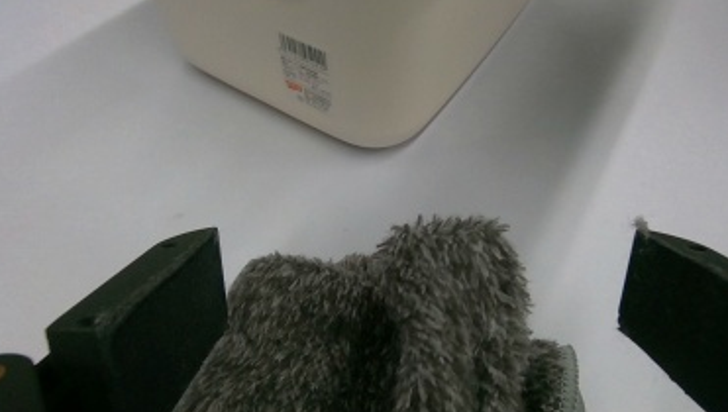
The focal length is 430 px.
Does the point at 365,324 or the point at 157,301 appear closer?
the point at 157,301

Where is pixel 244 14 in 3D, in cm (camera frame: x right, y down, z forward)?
(-5.3, -8.5, 19.2)

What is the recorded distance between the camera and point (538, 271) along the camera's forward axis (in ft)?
0.628

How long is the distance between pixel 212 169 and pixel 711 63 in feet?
1.071

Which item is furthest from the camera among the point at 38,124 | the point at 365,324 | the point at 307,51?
the point at 38,124

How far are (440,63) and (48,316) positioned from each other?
204 millimetres

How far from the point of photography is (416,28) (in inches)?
6.41

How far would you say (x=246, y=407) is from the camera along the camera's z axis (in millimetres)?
124

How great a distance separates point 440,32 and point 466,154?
73 millimetres

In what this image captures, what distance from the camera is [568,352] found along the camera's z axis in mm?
133

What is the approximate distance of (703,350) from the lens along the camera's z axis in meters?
0.071

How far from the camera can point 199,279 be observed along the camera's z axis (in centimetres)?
8.4

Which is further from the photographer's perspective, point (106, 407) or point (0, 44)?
point (0, 44)

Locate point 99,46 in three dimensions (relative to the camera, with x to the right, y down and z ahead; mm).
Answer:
(-173, -105, 289)

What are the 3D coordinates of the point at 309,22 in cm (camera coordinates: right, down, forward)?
(-2.1, -7.3, 17.1)

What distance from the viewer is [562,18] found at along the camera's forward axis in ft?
1.000

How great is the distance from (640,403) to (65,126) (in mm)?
314

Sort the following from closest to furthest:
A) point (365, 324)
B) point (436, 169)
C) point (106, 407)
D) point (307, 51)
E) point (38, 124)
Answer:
point (106, 407) < point (365, 324) < point (307, 51) < point (436, 169) < point (38, 124)

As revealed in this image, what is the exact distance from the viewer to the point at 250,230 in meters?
0.207

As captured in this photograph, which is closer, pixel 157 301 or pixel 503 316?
pixel 157 301

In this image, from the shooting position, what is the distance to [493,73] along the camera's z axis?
0.887ft

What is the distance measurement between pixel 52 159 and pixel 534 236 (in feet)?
0.831

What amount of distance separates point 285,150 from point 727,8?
34.8 centimetres
